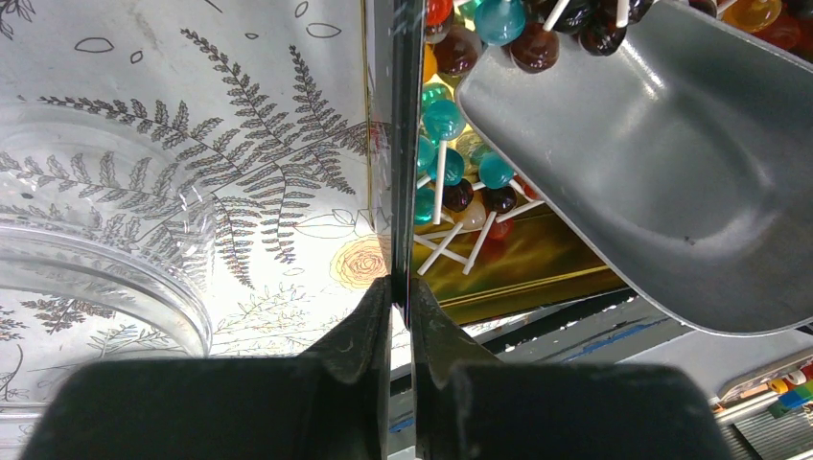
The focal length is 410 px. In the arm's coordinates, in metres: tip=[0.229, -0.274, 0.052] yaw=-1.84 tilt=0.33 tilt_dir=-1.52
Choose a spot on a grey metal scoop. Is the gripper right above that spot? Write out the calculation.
Grey metal scoop: at (656, 134)
Where the gripper would land: (376, 221)
Gap right in the image ≈ 0.101 m
Gap up in the image ≈ 0.039 m
Image right, in the arm's axes = (cos(yaw), sin(yaw)) = (cos(-1.84), sin(-1.84)) = (-0.266, -0.964)
Image up, in the arm's axes = (-sin(yaw), cos(yaw)) = (0.964, -0.266)
Move = gap right * image right + gap up * image up = 0.101 * (-0.266, -0.964) + 0.039 * (0.964, -0.266) = (0.011, -0.108) m
New position = tip + move = (0.229, -0.274) + (0.011, -0.108) = (0.240, -0.382) m
Distance to move = sqrt(0.011^2 + (-0.108)^2) = 0.109 m
Lined up (within 0.02 m)? 0.109 >= 0.02, so no
